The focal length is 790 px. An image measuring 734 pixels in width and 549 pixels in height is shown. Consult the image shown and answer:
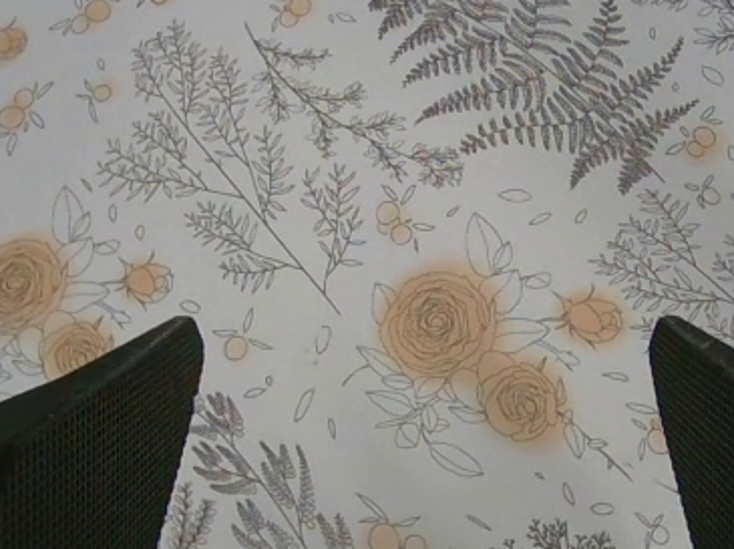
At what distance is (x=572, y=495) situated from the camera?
26.7cm

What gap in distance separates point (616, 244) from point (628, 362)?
44 mm

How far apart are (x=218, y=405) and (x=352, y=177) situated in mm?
100

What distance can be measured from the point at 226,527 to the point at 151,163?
0.148 metres

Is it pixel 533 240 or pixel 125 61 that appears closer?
pixel 533 240

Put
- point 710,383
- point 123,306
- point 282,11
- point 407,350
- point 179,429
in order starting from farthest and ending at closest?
1. point 282,11
2. point 123,306
3. point 407,350
4. point 179,429
5. point 710,383

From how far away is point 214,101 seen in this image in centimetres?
33.6

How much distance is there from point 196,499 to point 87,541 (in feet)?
0.635

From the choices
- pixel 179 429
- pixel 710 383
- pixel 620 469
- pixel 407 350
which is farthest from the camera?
pixel 407 350

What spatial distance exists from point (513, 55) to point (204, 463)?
198mm

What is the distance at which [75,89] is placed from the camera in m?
0.351

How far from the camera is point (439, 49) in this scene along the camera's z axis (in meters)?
0.322

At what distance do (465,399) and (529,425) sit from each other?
0.024 m

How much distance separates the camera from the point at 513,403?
0.279 m

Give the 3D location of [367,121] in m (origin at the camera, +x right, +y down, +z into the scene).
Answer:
(0.000, -0.062, 0.320)

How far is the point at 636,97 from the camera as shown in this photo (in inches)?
11.80

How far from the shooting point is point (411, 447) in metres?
0.282

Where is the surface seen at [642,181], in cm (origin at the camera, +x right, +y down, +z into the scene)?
(10.4, -3.5, 29.1)

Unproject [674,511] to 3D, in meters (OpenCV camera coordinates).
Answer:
(0.103, 0.079, 0.259)

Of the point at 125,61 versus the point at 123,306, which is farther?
the point at 125,61

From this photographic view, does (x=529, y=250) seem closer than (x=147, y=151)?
Yes

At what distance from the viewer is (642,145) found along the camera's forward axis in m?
0.294

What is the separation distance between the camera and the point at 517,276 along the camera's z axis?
29.0cm
